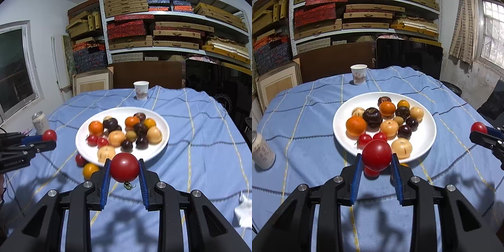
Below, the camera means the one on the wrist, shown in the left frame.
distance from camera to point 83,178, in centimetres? about 23.9 cm
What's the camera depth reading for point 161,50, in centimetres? about 112.9 cm
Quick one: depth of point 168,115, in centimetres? about 43.1 cm
